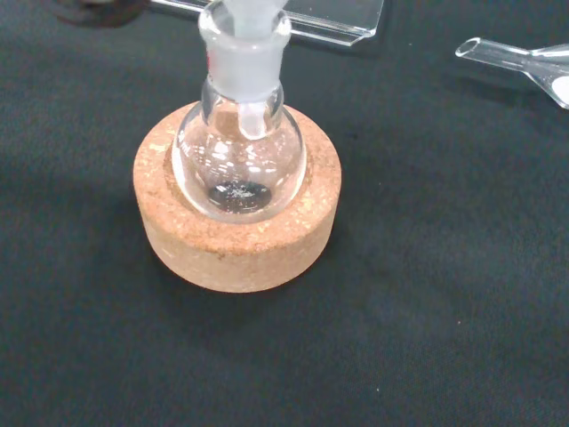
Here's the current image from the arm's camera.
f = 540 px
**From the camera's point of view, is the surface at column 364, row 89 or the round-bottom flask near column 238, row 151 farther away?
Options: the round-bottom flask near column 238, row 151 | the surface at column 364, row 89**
the surface at column 364, row 89

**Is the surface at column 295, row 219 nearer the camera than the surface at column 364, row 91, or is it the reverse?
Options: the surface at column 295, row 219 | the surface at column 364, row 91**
the surface at column 295, row 219

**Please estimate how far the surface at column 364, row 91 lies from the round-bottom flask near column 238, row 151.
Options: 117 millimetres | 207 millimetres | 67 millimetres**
117 millimetres

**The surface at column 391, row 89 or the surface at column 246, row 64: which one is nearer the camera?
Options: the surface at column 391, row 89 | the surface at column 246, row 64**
the surface at column 246, row 64

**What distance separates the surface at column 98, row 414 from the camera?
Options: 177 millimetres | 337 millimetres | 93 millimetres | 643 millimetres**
177 millimetres

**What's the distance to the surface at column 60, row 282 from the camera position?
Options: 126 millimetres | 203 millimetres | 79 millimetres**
203 millimetres

